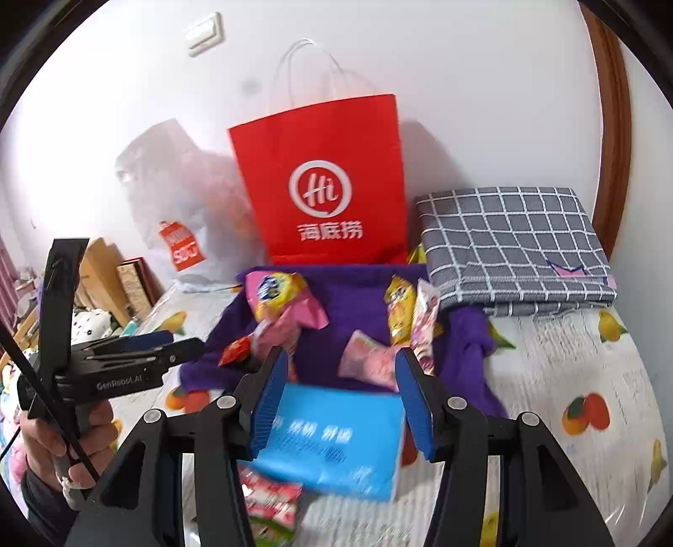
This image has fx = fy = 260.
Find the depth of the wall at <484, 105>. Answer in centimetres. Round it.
about 31 centimetres
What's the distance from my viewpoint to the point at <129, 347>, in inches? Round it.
about 7 inches
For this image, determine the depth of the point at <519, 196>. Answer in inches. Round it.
about 14 inches
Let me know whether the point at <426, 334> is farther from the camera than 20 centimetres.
yes
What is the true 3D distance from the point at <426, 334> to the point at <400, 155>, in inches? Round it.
about 8 inches
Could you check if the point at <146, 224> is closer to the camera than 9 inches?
no
